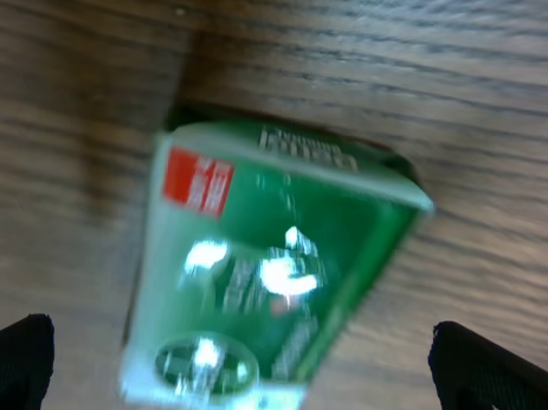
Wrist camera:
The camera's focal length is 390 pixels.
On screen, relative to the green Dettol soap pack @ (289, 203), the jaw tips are lower.
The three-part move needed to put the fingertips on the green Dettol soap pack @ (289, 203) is 0.9cm right, 4.0cm up and 0.7cm back.
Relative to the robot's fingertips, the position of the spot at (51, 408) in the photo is lower.
